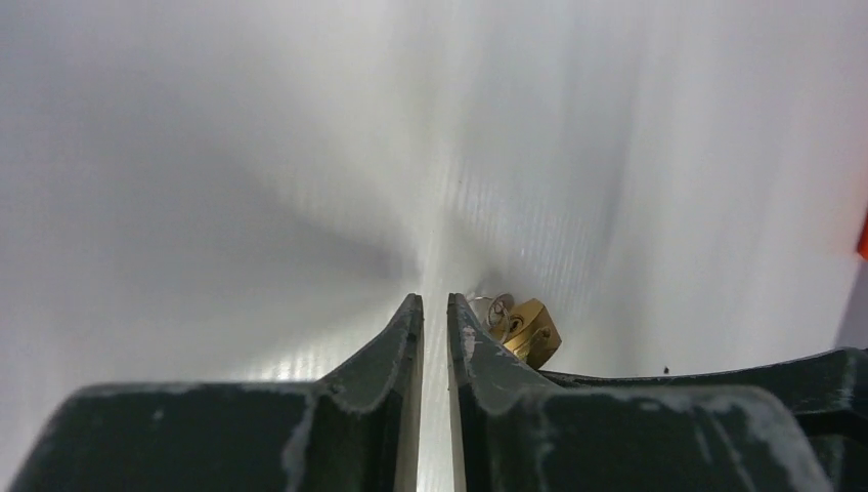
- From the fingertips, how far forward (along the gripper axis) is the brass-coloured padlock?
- 1.1cm
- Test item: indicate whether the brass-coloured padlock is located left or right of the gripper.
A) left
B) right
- B)
